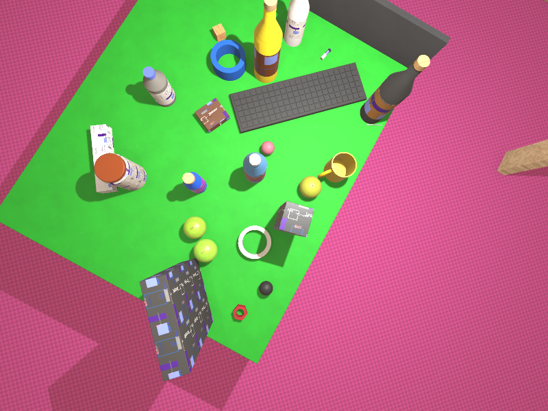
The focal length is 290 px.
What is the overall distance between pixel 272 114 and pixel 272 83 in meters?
0.103

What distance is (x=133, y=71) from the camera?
2.995 ft

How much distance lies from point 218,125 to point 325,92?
36.4 cm

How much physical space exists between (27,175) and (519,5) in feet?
8.747

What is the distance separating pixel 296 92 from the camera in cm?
92.5

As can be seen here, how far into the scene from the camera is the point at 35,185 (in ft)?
2.843

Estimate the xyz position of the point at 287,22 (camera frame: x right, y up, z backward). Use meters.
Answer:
(0.041, 0.558, -0.869)

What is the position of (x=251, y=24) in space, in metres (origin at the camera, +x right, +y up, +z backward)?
(-0.074, 0.604, -0.951)

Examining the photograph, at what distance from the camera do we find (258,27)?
728 mm

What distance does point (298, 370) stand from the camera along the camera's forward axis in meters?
1.495

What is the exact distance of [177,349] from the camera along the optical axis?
1.836 ft

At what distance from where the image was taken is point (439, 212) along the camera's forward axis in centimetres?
161.2

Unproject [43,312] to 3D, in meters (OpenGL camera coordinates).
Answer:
(-1.159, -0.536, -1.435)

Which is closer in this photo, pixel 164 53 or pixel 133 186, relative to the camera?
pixel 133 186

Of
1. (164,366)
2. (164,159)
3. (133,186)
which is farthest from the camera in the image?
(164,159)

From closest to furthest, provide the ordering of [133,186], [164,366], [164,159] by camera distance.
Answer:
[164,366], [133,186], [164,159]

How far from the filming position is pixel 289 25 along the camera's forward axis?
86.9cm

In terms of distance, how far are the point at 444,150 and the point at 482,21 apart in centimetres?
84.1

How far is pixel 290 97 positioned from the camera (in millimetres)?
923

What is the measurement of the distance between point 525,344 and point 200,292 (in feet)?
6.116

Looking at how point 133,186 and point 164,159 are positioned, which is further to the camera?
point 164,159

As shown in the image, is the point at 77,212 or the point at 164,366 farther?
the point at 77,212

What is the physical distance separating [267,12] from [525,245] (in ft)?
6.146
